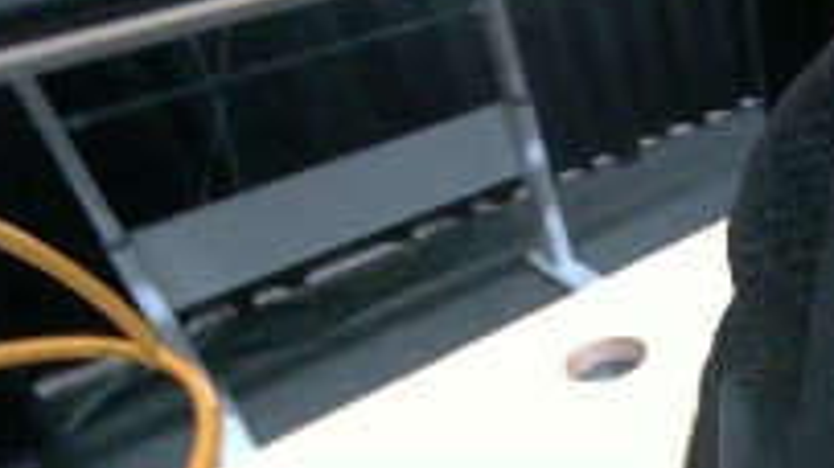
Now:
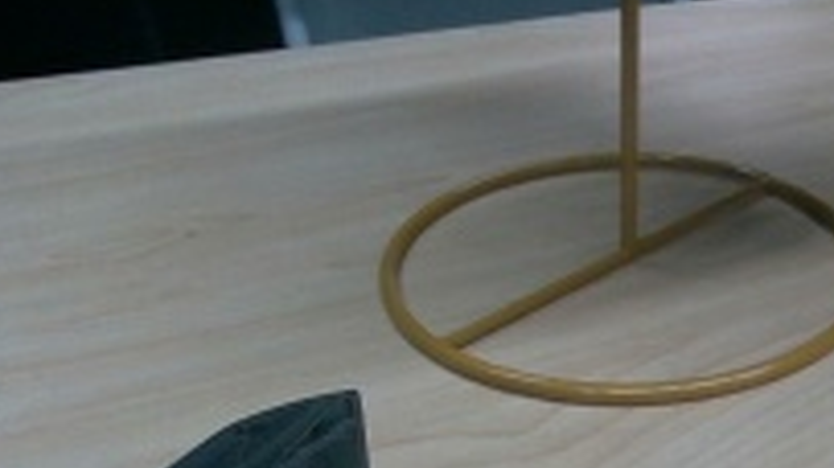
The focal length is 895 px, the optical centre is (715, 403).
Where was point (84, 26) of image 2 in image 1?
out of view
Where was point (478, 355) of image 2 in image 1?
out of view
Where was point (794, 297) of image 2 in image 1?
out of view
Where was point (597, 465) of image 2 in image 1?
out of view
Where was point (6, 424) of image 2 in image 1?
out of view
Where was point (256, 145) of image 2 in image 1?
out of view
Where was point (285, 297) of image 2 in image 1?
out of view
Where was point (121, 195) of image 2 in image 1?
out of view
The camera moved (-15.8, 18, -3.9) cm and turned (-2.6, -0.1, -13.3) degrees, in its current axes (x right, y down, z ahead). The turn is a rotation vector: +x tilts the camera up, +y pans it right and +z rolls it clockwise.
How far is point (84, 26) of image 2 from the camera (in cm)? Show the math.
Same point in image 1: out of view, so can't triangulate
Estimated depth ≈ 142.6 cm
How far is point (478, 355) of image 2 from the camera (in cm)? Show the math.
Same point in image 1: out of view, so can't triangulate
Estimated depth ≈ 25.3 cm
